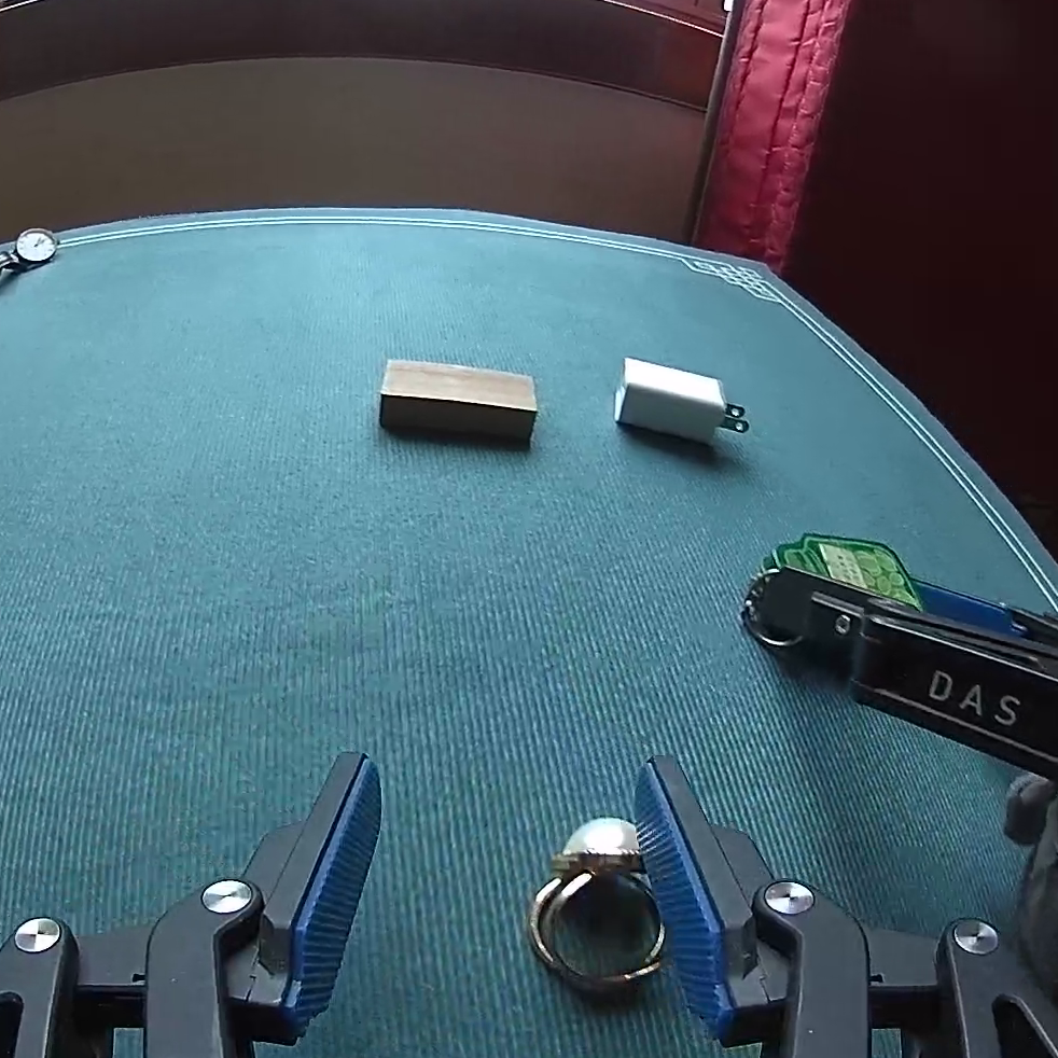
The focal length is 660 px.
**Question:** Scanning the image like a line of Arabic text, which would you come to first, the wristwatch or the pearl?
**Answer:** The pearl.

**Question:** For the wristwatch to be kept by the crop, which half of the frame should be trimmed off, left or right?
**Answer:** Right.

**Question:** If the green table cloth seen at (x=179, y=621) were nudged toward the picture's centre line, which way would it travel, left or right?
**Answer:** Right.

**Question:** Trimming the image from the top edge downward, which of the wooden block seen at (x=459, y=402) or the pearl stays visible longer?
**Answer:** The pearl.

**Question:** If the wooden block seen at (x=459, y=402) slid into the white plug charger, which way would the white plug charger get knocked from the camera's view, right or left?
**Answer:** Right.

